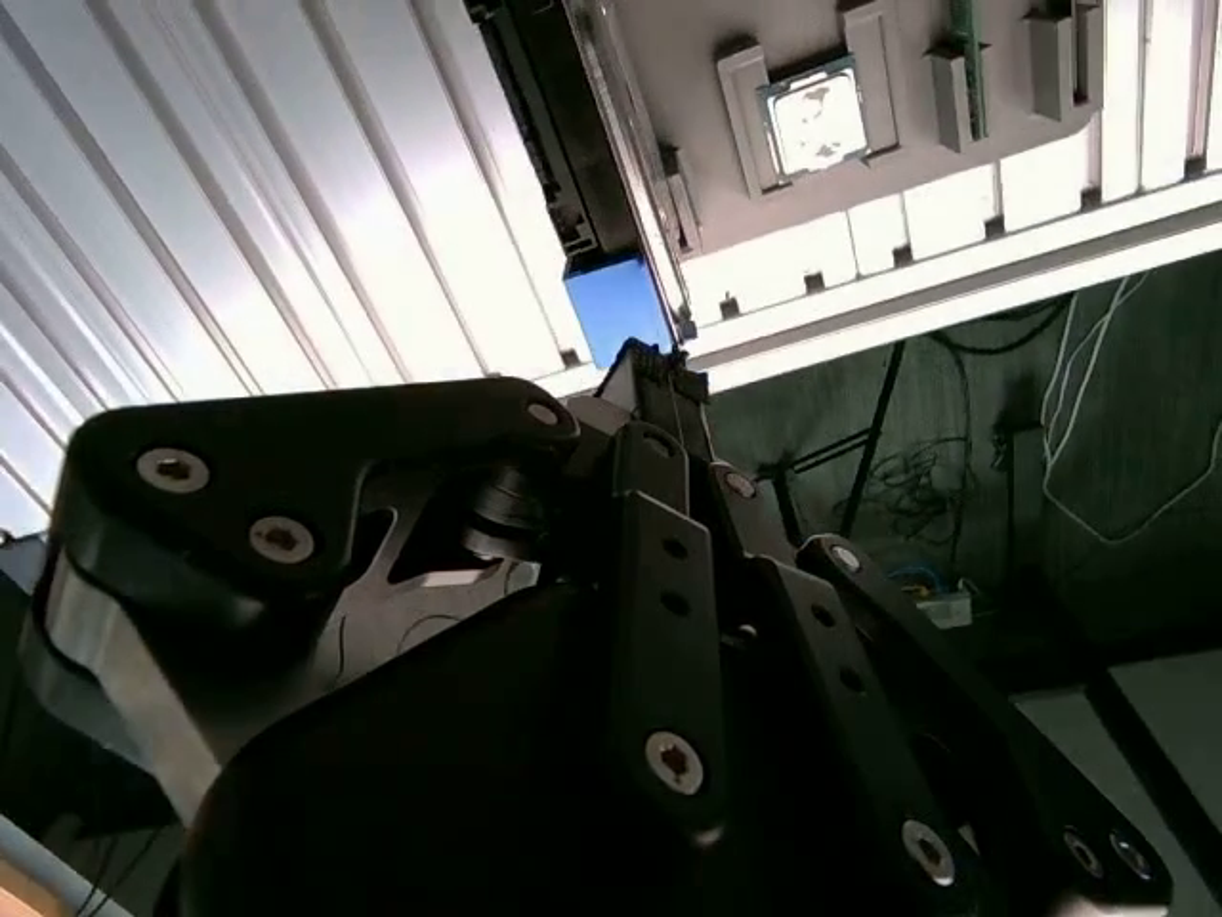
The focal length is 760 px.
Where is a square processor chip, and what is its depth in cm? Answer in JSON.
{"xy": [812, 109], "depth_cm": 28.7}
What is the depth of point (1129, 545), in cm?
149.9
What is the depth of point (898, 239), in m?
0.335
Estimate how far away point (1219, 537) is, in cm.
148.7
